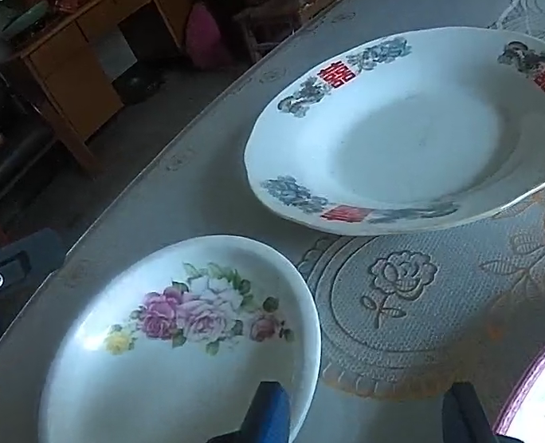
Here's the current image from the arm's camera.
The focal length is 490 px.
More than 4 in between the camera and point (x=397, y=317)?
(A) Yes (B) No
(A) Yes
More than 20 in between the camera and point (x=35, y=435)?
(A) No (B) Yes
(A) No
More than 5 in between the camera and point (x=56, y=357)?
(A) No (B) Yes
(B) Yes
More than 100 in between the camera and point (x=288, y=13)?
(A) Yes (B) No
(B) No
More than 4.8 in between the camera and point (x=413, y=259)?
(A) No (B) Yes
(B) Yes
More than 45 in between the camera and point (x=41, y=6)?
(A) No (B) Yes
(B) Yes
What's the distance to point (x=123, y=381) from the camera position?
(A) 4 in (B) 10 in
(B) 10 in
